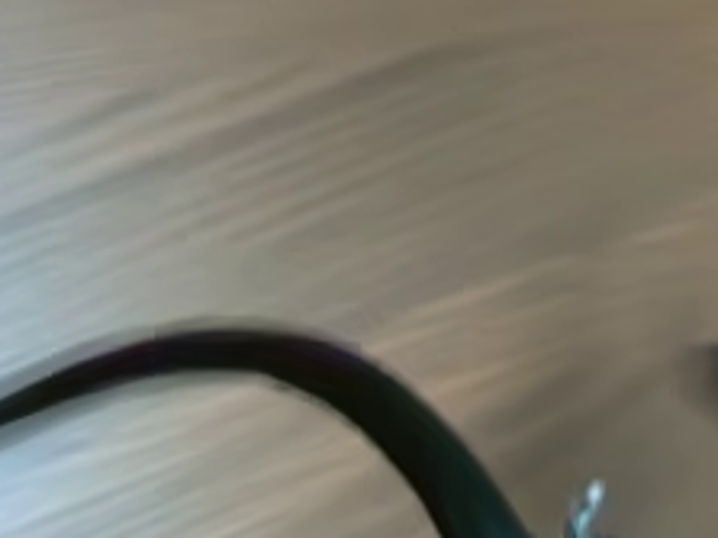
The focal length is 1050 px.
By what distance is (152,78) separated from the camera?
427mm

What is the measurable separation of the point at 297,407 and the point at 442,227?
0.109 metres

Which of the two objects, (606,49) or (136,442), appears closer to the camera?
(136,442)

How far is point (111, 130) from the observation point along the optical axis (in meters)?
0.414

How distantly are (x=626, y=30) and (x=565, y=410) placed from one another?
0.225 metres

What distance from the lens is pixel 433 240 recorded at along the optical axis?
47.4cm

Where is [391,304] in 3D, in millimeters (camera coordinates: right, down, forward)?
(16, 15, 457)

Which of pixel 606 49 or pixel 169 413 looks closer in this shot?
pixel 169 413

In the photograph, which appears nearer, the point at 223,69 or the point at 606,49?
the point at 223,69

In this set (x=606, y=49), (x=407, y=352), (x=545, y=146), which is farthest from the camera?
(x=606, y=49)

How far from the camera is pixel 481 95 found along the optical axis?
508mm

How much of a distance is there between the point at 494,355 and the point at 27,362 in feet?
0.639

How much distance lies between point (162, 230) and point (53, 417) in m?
0.078

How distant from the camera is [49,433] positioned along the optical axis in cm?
38.0

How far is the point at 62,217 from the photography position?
39.8 centimetres

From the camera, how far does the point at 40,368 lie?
383 millimetres

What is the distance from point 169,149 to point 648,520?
28.0 centimetres

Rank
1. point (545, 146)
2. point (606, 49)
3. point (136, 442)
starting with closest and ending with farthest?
point (136, 442)
point (545, 146)
point (606, 49)

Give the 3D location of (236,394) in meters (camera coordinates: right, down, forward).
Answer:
(-0.043, 0.047, 0.414)

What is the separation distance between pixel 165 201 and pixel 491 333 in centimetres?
15.5

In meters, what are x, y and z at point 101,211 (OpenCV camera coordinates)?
(-0.091, -0.022, 0.406)

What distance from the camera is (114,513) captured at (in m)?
0.384

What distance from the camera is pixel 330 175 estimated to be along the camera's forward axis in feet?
1.494
